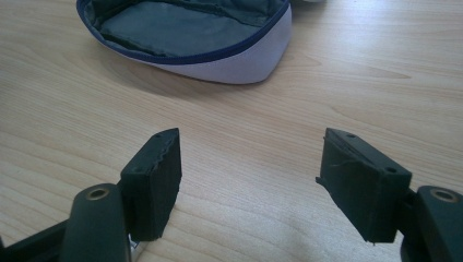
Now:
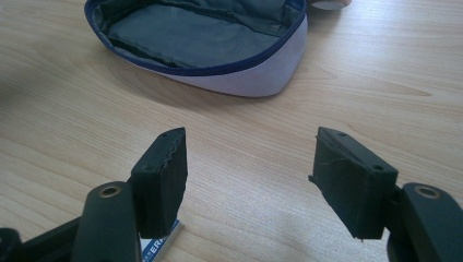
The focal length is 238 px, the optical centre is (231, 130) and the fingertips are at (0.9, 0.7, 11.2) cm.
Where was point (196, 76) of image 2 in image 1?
[184, 65]
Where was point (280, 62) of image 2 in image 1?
[266, 49]
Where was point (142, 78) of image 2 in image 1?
[134, 70]
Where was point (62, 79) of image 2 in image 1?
[56, 74]
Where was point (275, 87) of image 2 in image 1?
[262, 74]
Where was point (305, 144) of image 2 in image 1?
[291, 126]
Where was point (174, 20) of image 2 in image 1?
[164, 15]
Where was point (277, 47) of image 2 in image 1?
[262, 34]
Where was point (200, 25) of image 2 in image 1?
[190, 19]
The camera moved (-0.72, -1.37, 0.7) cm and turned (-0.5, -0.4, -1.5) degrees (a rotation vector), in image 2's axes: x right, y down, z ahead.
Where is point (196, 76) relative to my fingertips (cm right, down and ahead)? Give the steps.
In image 1: (184, 65)
Lens distortion: small, but the shift is too small to rely on once the turn is undone
Depth ≈ 18.3 cm
Right of the camera = (x − centre x) × depth / focal length = (196 − 231) × 18.3 / 238 = -2.7 cm
Down from the camera = (y − centre y) × depth / focal length = (76 − 130) × 18.3 / 238 = -4.2 cm
Offset = (right, down, depth) − fingertips = (-2.7, -4.2, 18.3) − (0.9, 0.7, 11.2) = (-3.6, -4.9, 7.1) cm
Between the fingers? no
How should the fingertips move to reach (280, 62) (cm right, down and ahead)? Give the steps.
In image 1: (266, 49)
Lens distortion: small
Corrected for the turn = (266, 49) rotated by (0.5, 0.4, 1.5) degrees = (270, 48)
Disparity in y = 48 − 62 = -14 px
Pixels from centre = 48 − 130 = -82 px
Depth = (focal length × move down − pixels from centre × move ahead) / disparity = (238 × (-1.37) − (-82) × 0.7) / (-14) = (-326.06 − (-57.4)) / (-14) = -268.66 / (-14) = 19.2 cm
Right of the camera = (x − centre x) × depth / focal length = (280 − 231) × 19.2 / 238 = 4.0 cm
Down from the camera = (y − centre y) × depth / focal length = (62 − 130) × 19.2 / 238 = -5.5 cm
Offset = (right, down, depth) − fingertips = (4.0, -5.5, 19.2) − (0.9, 0.7, 11.2) = (3.1, -6.2, 8.0) cm
Between the fingers? no
